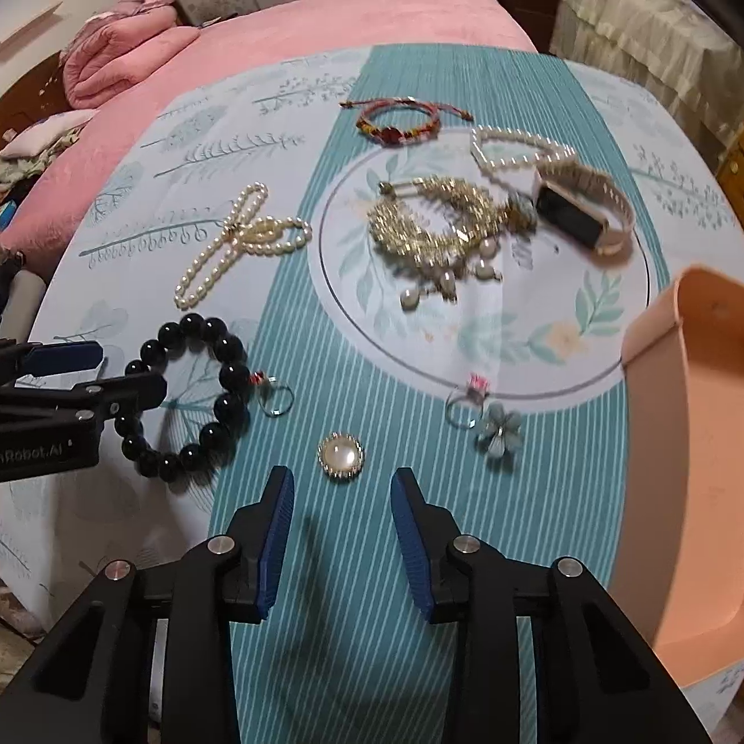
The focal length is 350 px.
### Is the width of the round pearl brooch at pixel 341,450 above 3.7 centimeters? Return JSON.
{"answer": false}

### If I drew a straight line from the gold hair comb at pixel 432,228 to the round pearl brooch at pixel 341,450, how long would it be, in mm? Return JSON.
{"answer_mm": 124}

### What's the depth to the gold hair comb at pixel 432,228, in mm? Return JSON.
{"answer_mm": 168}

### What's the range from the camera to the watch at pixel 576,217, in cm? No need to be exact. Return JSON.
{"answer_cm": 14}

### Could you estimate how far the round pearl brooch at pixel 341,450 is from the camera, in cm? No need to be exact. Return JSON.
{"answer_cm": 15}

